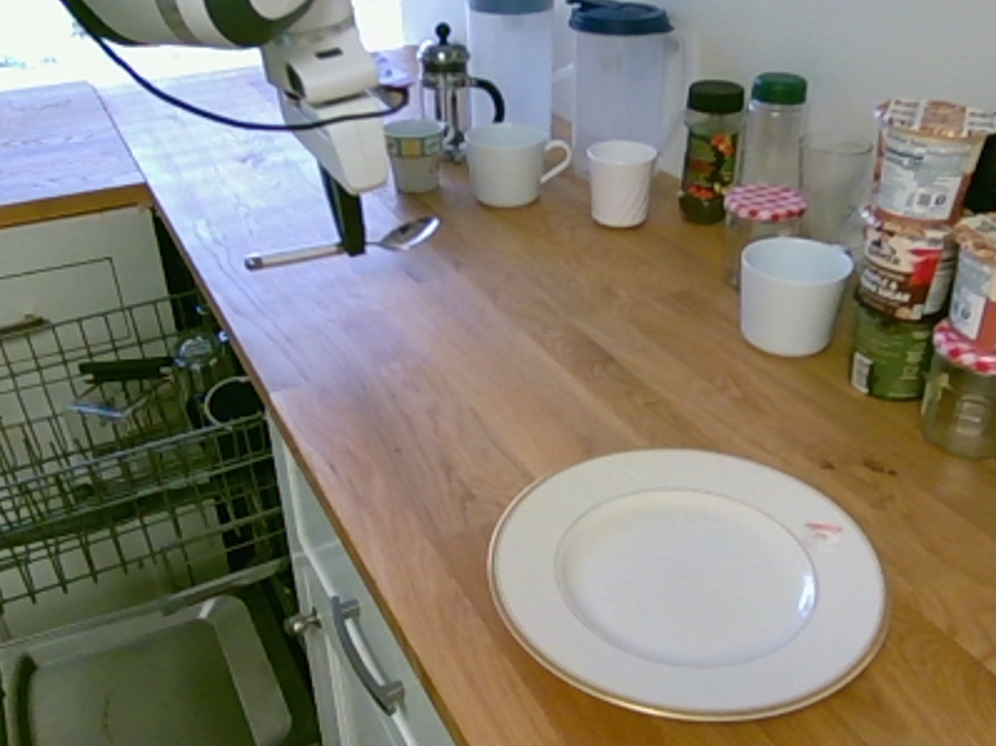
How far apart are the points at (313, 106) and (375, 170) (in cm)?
7.1
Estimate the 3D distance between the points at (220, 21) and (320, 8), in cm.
11.5
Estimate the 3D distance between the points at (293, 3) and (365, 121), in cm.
10.4
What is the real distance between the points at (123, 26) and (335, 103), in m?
0.165
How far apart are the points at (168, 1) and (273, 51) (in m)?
0.109
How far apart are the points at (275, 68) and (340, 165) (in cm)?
9.6
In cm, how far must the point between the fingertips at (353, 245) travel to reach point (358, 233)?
2.1
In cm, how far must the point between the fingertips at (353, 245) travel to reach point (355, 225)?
2.9
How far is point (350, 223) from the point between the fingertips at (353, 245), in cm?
3.3
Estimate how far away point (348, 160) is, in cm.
79.1
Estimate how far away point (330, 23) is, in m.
0.787
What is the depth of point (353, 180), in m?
0.801
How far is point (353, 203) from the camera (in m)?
0.901
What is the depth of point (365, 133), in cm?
78.8
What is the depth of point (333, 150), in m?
0.782
